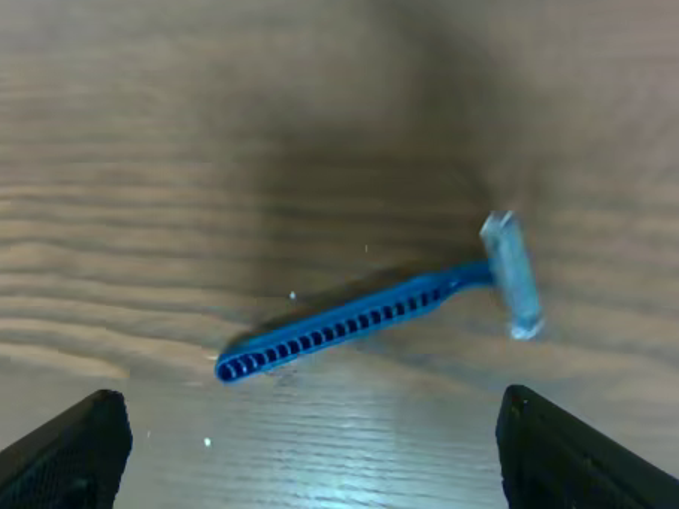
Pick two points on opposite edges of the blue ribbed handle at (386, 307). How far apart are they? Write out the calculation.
Physical size: about 10.6 cm
Edges: (215, 371), (490, 269)
Size in pixels = sqrt((490 - 215)^2 + (371 - 269)^2) = 293 px
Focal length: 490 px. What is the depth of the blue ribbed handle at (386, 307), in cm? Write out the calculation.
Depth = focal length * physical size / size in pixels = 490 * 10.6 / 293 = 17.7 cm
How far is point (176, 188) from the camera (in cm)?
20.1
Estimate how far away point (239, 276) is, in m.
0.19
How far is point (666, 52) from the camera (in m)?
0.17
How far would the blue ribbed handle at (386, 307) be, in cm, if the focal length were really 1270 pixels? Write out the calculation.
Depth = focal length * physical size / size in pixels = 1270 * 10.6 / 293 = 45.9 cm
